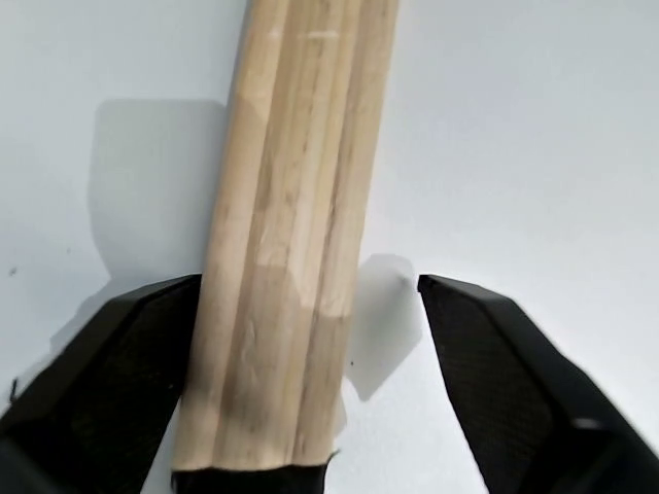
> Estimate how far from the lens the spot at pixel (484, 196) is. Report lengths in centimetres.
11.6
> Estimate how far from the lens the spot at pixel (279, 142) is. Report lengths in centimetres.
9.0
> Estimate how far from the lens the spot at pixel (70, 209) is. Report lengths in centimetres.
10.6
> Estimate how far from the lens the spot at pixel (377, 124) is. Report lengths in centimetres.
9.9
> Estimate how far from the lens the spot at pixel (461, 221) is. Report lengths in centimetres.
11.4
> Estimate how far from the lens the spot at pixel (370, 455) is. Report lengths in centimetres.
10.2
